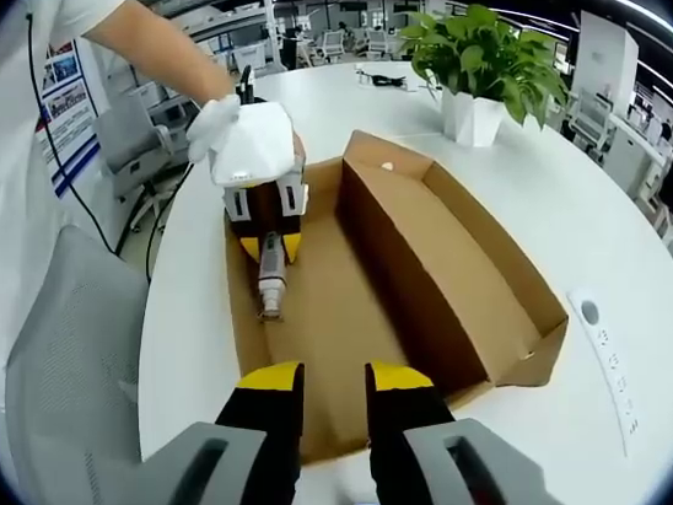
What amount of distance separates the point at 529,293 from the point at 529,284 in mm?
10

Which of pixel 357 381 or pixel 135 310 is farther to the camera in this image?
pixel 135 310

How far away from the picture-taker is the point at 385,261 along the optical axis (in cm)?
27.9

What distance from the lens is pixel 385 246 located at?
0.888 feet

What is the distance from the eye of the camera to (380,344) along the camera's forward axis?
0.248 meters

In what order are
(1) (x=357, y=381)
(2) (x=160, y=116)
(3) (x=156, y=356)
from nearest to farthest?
(1) (x=357, y=381) < (3) (x=156, y=356) < (2) (x=160, y=116)

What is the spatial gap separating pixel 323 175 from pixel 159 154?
69.24 inches

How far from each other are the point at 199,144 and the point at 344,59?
18.878 feet

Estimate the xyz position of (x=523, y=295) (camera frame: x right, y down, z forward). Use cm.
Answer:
(22.0, 5.1, 24.3)

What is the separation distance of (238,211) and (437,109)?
2.255 feet

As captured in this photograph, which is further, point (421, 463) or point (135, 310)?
point (135, 310)

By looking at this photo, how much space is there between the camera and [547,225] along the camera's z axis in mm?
332

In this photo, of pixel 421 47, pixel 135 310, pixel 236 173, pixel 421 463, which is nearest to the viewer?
pixel 421 463

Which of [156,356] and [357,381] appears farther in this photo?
[156,356]

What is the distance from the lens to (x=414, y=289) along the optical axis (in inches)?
9.02

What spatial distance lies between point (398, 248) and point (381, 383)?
167mm

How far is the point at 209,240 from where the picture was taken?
37.0 cm

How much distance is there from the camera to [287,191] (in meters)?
0.253

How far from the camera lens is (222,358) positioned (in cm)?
25.0

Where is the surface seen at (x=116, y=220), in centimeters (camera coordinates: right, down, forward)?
(-177.9, -25.1, 151.4)

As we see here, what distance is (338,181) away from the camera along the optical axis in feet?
1.080

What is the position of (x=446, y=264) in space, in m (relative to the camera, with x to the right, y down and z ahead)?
(0.116, 0.013, 0.257)

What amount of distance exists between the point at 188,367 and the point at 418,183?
1.320ft
